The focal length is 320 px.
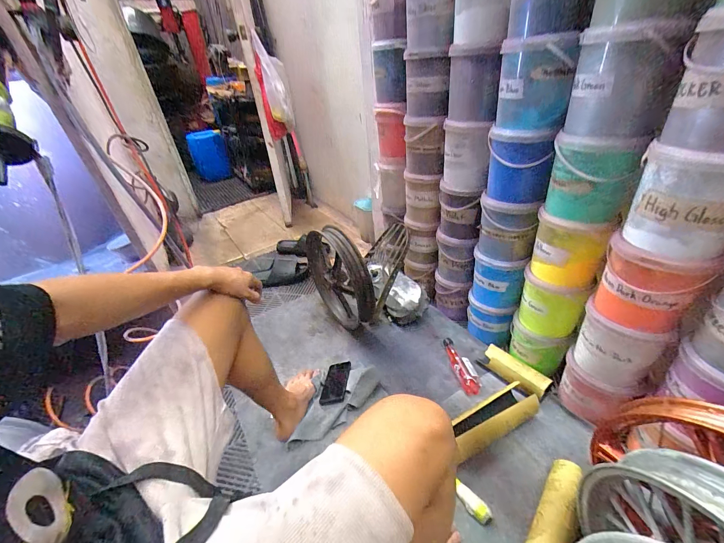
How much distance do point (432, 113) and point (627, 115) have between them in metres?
0.458

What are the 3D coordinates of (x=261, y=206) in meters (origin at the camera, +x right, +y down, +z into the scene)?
(-0.737, -0.476, 2.321)

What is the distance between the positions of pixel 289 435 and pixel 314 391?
0.143 m

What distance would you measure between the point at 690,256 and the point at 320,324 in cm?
102.6

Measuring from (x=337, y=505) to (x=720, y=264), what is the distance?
26.58 inches

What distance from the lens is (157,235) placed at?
0.852 meters

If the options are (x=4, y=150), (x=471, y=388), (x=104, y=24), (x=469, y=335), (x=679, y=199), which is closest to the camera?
(x=679, y=199)

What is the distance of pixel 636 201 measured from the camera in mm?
556

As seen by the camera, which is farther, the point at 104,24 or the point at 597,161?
the point at 104,24

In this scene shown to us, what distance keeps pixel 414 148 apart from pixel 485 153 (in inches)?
10.11

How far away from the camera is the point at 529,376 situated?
2.869 feet

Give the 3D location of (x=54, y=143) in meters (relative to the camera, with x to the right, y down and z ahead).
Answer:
(-0.837, -0.350, 0.865)

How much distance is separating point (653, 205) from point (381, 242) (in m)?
0.836

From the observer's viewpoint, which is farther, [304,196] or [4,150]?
[304,196]

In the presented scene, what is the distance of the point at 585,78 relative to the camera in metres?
0.547

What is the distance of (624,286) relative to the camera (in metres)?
0.600

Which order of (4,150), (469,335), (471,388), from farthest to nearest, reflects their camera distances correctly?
(469,335) > (471,388) > (4,150)

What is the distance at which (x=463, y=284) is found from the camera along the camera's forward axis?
1.053 meters

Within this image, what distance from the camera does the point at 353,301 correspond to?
1317mm

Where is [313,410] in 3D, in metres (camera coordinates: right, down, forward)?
(-0.138, 0.397, 0.908)

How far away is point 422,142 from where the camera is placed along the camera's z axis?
0.952 m

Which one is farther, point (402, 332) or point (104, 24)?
point (104, 24)

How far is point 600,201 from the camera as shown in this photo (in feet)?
1.977
